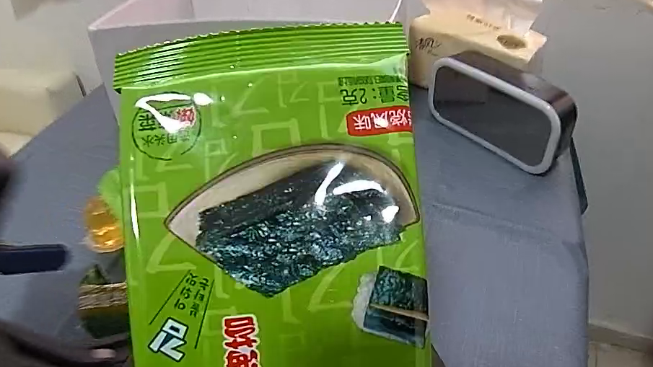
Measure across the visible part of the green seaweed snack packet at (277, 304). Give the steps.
True size ≈ 6.7 cm
Endpoints: (130, 315), (426, 294)
Apparent size = √((426 - 130)² + (315 - 294)²) = 297 px
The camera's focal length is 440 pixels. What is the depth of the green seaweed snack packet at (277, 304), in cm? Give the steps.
Distance = focal length · true size / apparent size = 440 · 6.7 / 297 = 9.9 cm
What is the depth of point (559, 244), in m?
0.286
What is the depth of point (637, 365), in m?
0.738
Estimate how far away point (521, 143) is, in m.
0.334
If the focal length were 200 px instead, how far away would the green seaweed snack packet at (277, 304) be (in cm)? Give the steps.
Distance = focal length · true size / apparent size = 200 · 6.7 / 297 = 4.5 cm
